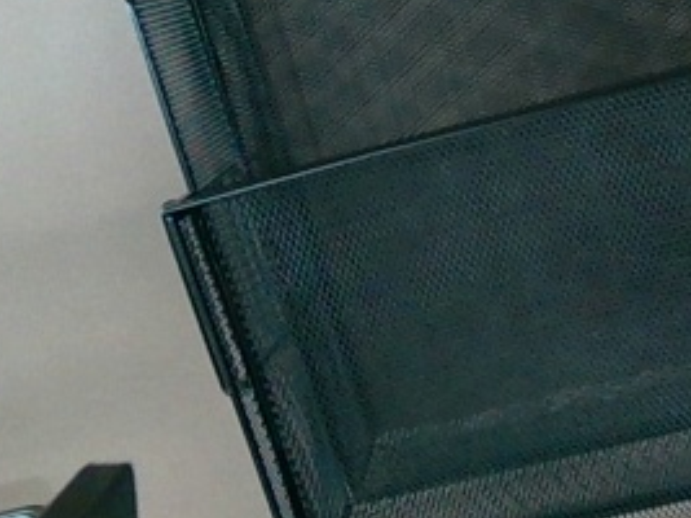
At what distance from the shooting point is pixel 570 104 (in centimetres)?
37.5

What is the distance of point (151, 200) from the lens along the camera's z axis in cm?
58.5

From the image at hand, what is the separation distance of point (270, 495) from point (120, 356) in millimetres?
192

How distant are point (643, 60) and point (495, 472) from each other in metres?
0.23

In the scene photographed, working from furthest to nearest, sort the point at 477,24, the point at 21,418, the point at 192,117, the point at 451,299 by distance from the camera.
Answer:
the point at 21,418, the point at 451,299, the point at 477,24, the point at 192,117

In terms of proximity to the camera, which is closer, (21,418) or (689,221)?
(689,221)

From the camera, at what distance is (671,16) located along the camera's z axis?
19.61 inches

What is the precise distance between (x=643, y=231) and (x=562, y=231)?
44 mm

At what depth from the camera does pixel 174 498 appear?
64.2cm

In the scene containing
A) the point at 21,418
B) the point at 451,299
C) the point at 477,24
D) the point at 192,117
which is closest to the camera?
the point at 192,117

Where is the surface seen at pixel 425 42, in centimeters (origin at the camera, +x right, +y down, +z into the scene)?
(4.3, -11.5, 52.7)

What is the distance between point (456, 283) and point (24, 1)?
0.28 meters

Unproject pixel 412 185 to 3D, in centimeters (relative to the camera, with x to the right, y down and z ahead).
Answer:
(3.8, -4.1, 55.1)

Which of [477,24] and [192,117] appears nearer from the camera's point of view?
[192,117]

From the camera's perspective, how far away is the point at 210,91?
0.48 meters

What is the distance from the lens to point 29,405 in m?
0.64

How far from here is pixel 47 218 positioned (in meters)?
0.60

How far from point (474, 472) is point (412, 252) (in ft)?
0.40

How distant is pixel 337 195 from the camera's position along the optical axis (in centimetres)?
56.0

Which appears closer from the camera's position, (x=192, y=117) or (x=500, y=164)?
(x=192, y=117)

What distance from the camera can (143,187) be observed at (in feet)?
1.91

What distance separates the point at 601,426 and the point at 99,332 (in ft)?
0.96

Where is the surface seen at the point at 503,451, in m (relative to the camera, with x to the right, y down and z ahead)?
(0.089, 0.106, 0.565)
